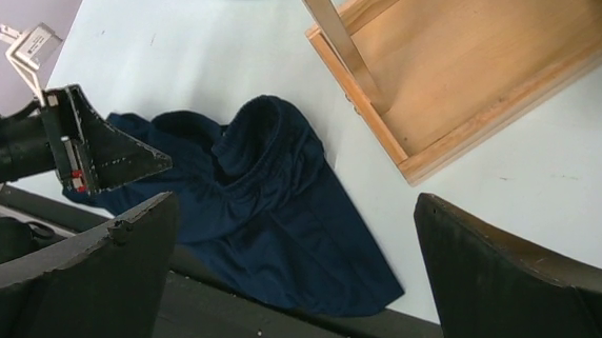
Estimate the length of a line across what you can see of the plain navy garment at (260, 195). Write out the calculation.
Physical size ~ 23.2 cm
Edges: (217, 274), (303, 118)
Size in the image = sqrt((303 - 217)**2 + (274 - 118)**2) = 178 px
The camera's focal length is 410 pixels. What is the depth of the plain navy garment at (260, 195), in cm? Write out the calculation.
Distance from the camera = focal length * physical size / size in the image = 410 * 23.2 / 178 = 53.4 cm
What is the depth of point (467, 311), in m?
0.103
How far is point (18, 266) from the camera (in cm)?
8.1
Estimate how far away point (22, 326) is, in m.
0.066
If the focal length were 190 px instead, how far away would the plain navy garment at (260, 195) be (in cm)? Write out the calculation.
Distance from the camera = focal length * physical size / size in the image = 190 * 23.2 / 178 = 24.8 cm
